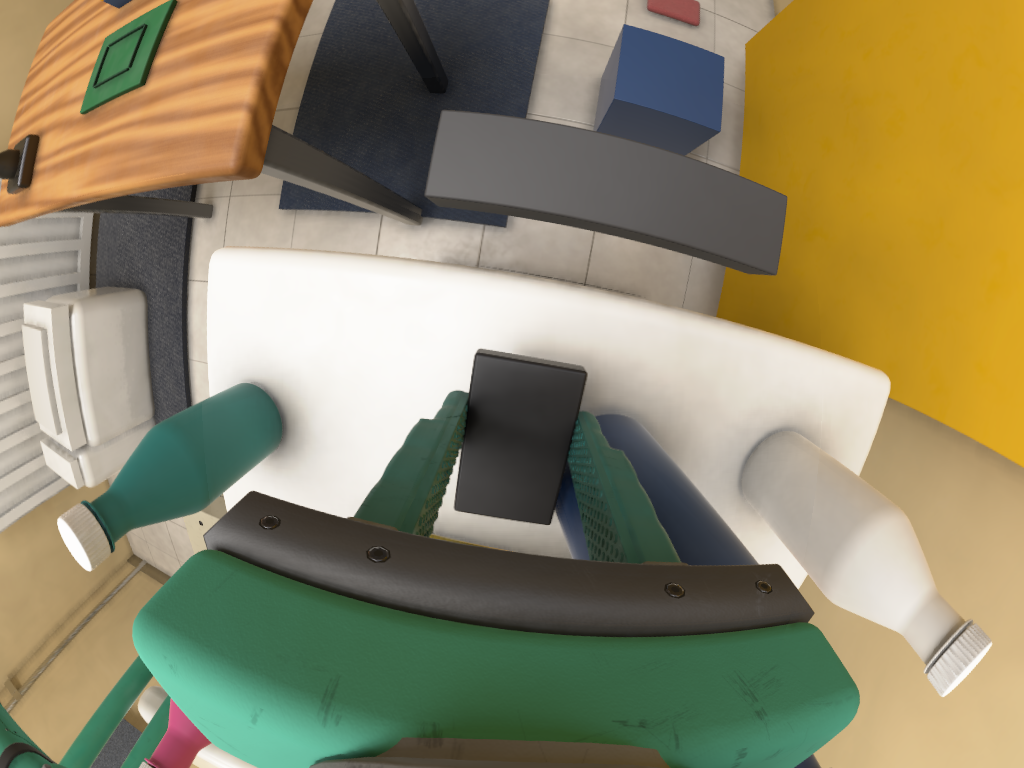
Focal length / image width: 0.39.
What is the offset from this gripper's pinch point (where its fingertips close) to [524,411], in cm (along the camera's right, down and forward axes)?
(0.2, -0.7, -1.6)

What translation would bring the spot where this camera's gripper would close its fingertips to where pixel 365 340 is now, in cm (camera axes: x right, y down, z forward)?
(-9.9, -4.8, 3.6)

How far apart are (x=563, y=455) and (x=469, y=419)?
0.167 ft

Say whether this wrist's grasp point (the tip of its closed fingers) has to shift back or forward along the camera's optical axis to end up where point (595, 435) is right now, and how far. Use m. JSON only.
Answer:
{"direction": "back", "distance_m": 0.035}

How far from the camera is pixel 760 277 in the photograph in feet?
2.294

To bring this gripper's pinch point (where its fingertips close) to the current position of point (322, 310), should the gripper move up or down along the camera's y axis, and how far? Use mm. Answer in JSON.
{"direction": "up", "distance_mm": 69}

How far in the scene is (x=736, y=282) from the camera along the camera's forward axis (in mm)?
800

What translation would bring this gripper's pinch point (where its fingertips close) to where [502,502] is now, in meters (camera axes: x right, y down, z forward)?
(-0.009, 0.043, -0.001)

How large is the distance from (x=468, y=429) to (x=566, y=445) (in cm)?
5.0

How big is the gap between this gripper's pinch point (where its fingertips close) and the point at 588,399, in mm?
63

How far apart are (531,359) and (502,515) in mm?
87

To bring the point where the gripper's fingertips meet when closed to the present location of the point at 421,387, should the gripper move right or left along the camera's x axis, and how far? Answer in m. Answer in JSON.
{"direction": "left", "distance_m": 0.062}

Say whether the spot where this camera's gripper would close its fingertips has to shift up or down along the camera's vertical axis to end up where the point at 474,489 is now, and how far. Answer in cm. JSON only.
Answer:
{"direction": "down", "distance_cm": 3.6}

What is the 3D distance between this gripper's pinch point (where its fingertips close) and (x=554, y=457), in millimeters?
26

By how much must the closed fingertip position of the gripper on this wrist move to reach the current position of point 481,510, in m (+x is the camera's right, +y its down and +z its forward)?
(-0.021, 0.049, 0.000)

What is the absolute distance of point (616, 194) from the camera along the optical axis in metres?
0.214

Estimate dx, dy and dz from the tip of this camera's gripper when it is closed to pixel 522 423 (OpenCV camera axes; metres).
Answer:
(0.001, -0.001, -0.014)

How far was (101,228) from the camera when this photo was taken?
0.966 meters

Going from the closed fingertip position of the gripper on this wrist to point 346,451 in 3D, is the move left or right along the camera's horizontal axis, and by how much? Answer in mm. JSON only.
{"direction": "left", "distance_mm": 124}

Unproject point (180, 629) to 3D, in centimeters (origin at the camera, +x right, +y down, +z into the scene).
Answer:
(-4.9, 3.6, 3.5)
